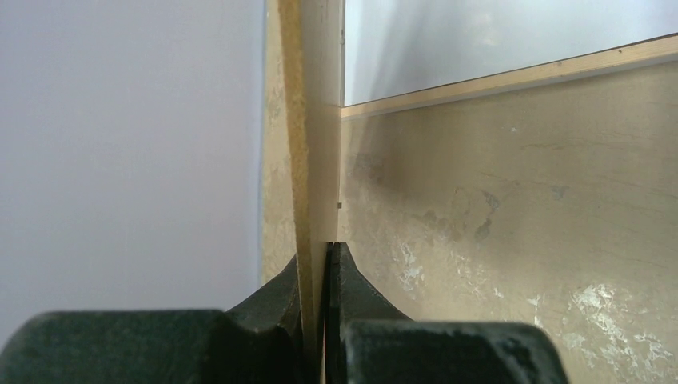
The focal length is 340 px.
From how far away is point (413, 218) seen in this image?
18.75 inches

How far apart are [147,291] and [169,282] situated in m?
0.04

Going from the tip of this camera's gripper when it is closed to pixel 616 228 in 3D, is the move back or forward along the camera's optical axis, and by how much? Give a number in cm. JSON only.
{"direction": "forward", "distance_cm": 18.4}

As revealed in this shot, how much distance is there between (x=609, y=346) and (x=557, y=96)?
0.26 meters

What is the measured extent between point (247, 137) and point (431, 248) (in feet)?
1.46

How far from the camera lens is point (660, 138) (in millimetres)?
313

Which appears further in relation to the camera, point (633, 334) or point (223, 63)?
point (223, 63)

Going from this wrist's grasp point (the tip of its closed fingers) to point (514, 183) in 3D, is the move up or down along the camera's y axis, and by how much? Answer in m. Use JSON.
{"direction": "up", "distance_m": 0.038}

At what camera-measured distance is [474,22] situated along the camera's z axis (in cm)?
42.4

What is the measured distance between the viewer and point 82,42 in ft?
1.64

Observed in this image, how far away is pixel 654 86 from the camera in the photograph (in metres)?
0.32

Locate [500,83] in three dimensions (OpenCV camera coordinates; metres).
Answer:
(0.184, -0.132, 0.403)

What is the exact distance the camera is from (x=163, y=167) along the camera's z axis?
589 mm

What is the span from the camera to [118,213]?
540mm

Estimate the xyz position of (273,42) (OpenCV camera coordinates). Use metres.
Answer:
(-0.141, -0.307, 0.685)

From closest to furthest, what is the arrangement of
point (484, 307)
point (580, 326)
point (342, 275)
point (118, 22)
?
point (342, 275)
point (580, 326)
point (484, 307)
point (118, 22)

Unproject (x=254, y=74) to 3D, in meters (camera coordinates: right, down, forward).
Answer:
(-0.187, -0.252, 0.716)

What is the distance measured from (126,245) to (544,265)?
59.7 cm

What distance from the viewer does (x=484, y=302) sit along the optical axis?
412 millimetres

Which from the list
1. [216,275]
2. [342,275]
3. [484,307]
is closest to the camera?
[342,275]

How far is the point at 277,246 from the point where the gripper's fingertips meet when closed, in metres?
0.54

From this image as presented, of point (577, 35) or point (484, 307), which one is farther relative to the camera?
point (484, 307)

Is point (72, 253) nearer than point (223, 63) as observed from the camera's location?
Yes

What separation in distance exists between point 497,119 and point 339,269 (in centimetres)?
36.5

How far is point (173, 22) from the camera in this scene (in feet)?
1.95

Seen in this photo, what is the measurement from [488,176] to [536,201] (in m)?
0.06

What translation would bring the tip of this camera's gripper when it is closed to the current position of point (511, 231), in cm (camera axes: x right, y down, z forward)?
(20.1, 1.7, 24.6)
